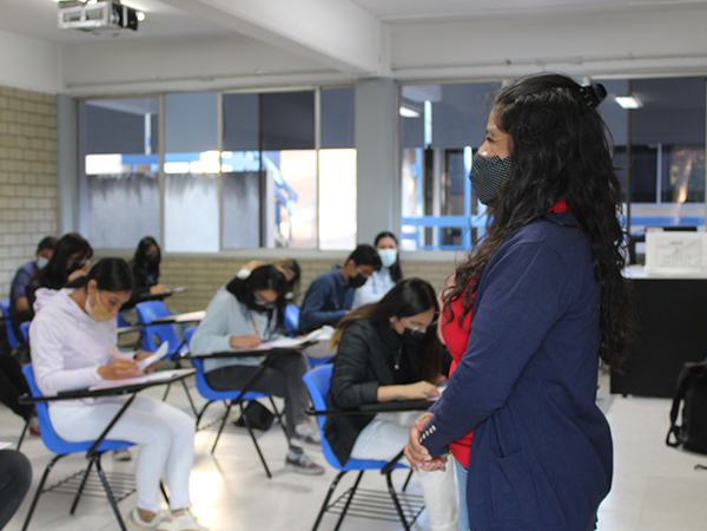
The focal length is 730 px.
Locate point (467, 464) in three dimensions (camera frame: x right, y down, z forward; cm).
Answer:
(21, 37, 135)

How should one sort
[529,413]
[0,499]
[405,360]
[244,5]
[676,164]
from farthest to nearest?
1. [676,164]
2. [244,5]
3. [405,360]
4. [0,499]
5. [529,413]

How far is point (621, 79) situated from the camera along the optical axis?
25.5 feet

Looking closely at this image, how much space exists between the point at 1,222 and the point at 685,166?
294 inches

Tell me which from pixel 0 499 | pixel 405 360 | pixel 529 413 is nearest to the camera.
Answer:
pixel 529 413

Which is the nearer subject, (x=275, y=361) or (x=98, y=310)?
(x=98, y=310)

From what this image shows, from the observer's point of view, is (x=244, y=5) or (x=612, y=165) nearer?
(x=612, y=165)

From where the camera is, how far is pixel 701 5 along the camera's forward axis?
7.03 meters

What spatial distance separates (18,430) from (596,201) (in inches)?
178

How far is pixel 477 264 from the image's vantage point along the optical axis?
1.29 m

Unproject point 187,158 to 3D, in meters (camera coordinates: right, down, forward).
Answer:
(-2.02, -1.30, 8.86)

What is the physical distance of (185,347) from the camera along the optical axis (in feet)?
17.4

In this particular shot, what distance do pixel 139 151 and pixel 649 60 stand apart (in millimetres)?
5983

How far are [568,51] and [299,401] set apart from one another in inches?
204

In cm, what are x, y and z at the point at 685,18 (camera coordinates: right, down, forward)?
(330, -246, 723)

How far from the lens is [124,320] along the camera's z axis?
720 centimetres

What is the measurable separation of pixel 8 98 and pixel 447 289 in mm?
8118

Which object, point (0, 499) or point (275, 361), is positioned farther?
point (275, 361)

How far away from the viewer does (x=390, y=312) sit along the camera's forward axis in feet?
9.99

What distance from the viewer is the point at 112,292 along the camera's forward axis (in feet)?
10.5

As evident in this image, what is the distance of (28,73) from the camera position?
8.45 metres

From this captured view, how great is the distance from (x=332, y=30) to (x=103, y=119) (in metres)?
3.97

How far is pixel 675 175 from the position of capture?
7816mm
